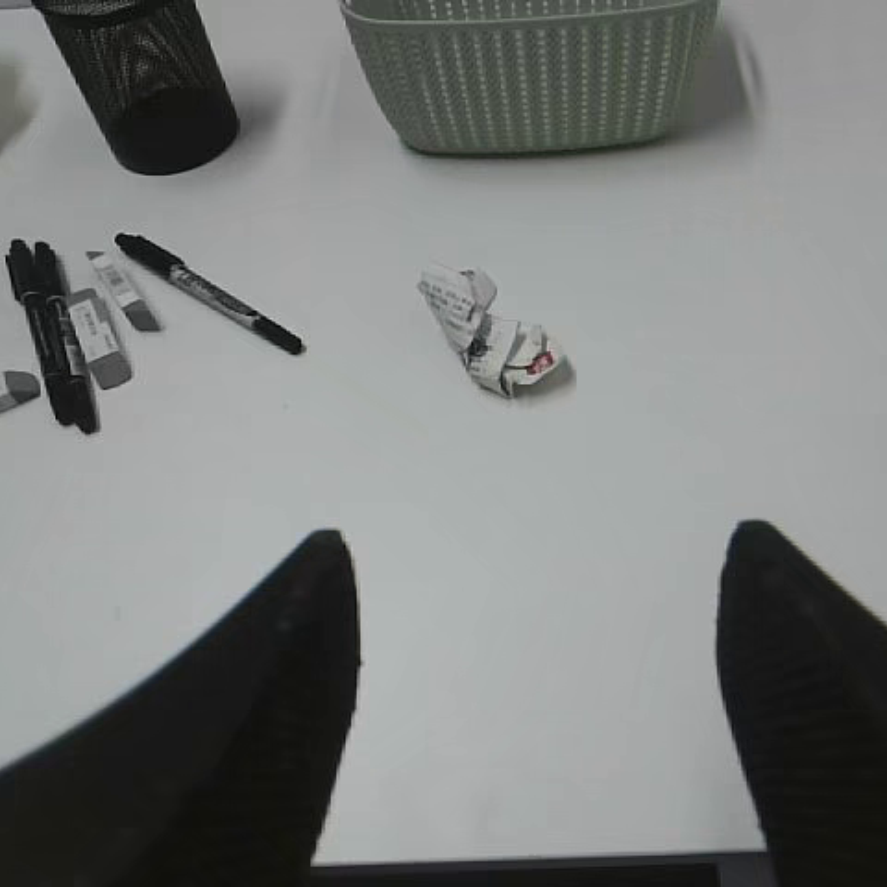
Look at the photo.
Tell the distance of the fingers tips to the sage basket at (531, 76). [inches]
15.9in
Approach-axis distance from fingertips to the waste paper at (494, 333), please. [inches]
11.9in
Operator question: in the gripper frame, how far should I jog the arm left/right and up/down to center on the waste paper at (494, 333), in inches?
Left: 0.7in, down: 2.7in
